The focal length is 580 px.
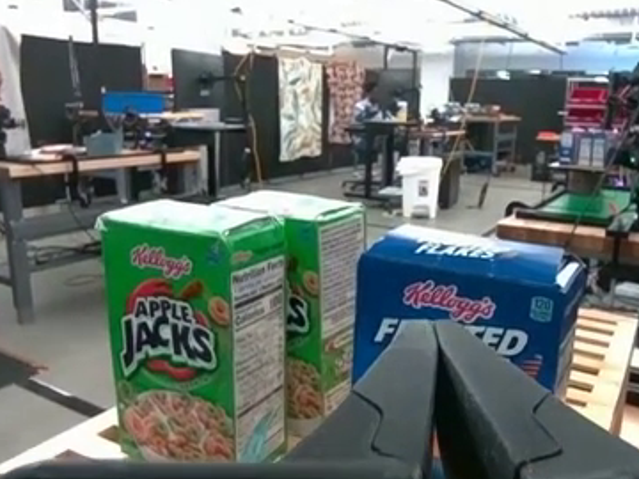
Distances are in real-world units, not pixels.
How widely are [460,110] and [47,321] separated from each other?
13.178 ft

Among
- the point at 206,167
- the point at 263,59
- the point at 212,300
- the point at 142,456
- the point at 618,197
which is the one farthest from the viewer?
the point at 263,59

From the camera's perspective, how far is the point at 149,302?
267mm

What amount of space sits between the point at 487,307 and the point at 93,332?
320.7 cm

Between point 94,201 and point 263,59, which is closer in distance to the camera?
point 94,201

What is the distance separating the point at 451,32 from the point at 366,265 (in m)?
5.739

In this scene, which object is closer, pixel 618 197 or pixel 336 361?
pixel 336 361

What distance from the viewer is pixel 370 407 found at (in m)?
0.069

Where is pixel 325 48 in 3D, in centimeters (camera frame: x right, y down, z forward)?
(7.4, -187.8, 571.1)

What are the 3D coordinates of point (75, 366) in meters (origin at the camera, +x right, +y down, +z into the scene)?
(-1.101, 0.579, 2.742)

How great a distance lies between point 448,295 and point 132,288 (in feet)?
0.492

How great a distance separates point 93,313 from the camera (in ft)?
11.055

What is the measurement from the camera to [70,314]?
3.355 meters

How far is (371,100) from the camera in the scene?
18.507ft

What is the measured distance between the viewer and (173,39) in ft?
18.282

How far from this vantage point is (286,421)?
12.02 inches

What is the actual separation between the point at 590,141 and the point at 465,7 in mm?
3784

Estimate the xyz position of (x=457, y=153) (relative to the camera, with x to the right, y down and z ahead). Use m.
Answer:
(1.335, -0.833, 5.466)

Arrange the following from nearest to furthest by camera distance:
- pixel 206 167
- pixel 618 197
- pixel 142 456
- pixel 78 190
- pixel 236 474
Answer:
pixel 236 474 → pixel 142 456 → pixel 618 197 → pixel 78 190 → pixel 206 167

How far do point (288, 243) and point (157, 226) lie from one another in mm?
59

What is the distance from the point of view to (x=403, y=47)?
5483 millimetres

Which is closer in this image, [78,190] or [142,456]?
[142,456]

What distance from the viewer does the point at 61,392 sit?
8.217 feet
